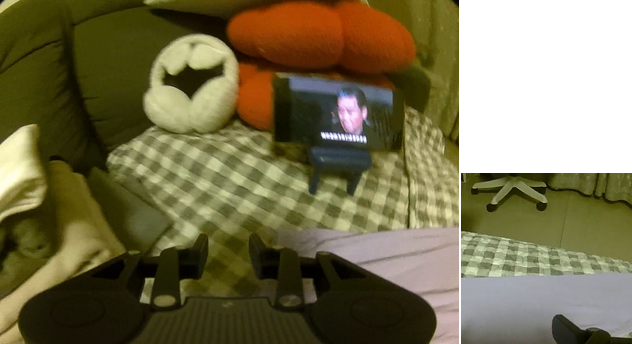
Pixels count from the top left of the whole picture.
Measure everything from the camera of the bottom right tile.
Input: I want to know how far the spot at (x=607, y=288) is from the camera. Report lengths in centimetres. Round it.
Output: 31 centimetres
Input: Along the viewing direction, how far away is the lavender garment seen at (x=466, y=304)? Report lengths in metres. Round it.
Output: 0.25 metres
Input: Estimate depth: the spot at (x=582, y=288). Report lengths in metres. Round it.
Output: 0.30 metres
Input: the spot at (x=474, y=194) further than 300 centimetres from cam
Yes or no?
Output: No
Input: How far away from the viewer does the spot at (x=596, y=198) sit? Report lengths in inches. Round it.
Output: 70 inches
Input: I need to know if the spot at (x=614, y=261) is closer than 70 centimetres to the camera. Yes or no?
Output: Yes
